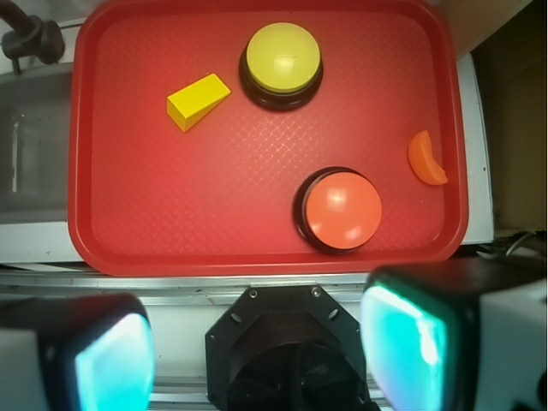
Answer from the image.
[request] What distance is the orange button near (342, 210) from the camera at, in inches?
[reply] 10 in
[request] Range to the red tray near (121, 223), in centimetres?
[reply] 28 cm
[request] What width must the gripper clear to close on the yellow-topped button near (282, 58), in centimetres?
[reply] 7 cm
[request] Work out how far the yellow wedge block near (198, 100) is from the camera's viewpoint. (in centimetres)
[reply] 27 cm
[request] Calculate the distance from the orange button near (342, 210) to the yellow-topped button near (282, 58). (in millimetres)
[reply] 152 mm
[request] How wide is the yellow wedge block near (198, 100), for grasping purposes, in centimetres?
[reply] 3 cm
